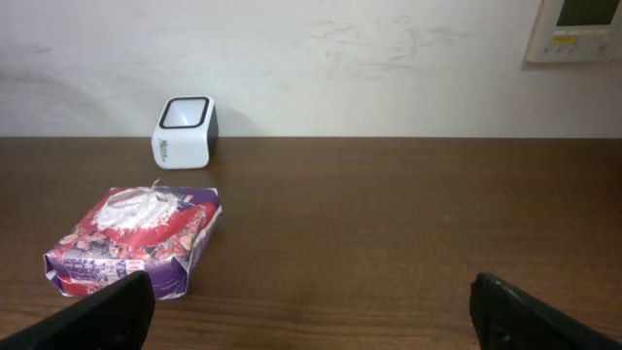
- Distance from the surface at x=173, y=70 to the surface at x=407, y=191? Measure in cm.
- Roughly 47.0 cm
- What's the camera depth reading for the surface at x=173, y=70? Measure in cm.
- Roughly 58.6 cm
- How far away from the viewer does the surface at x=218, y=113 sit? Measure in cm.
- Roughly 62.3 cm
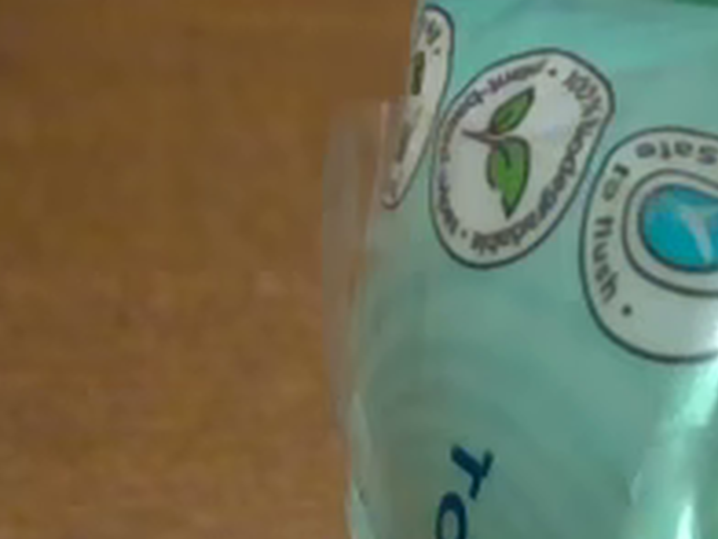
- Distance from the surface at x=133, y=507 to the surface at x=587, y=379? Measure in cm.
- Roughly 19.8 cm
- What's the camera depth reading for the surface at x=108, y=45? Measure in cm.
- Roughly 26.0 cm
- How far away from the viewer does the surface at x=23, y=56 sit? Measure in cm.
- Roughly 25.8 cm
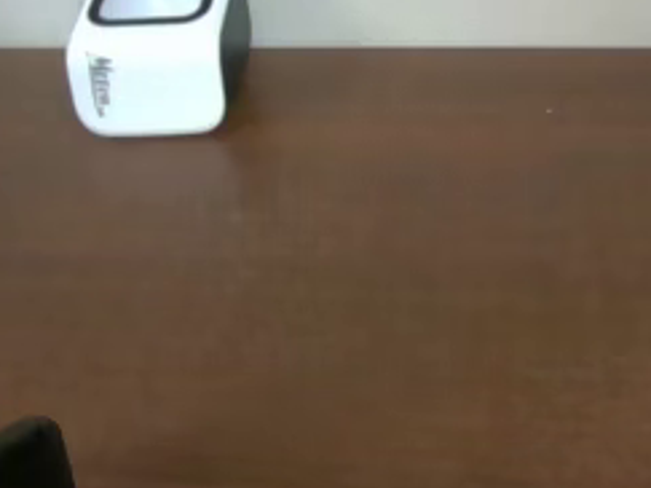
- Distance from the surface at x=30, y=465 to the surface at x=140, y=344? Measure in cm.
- Roughly 30.1 cm
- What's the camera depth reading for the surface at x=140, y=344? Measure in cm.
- Roughly 39.6 cm
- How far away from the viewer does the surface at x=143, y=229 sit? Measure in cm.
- Roughly 47.1 cm
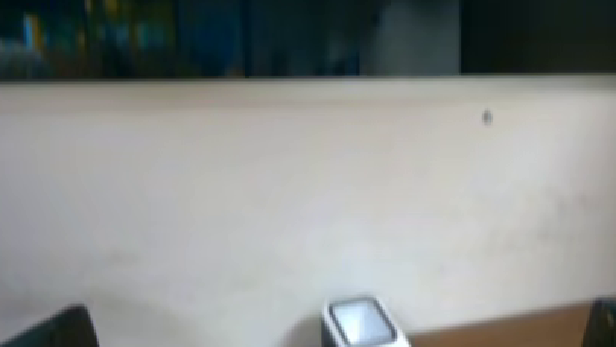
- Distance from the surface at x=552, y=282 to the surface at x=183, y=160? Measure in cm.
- Roughly 63.5 cm
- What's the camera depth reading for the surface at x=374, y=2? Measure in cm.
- Roughly 66.5 cm
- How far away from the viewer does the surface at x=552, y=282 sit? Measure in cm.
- Roughly 81.7 cm
